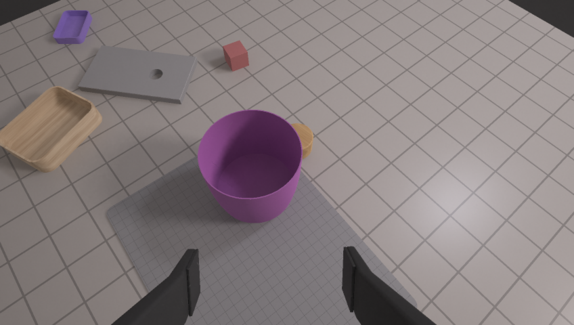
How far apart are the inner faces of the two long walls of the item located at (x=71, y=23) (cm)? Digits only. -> 4.5
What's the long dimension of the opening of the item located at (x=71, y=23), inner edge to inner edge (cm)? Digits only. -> 7.1
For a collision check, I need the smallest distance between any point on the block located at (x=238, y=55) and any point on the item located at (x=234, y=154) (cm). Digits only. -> 16.8
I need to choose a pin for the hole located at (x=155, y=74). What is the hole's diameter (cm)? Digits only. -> 2.4
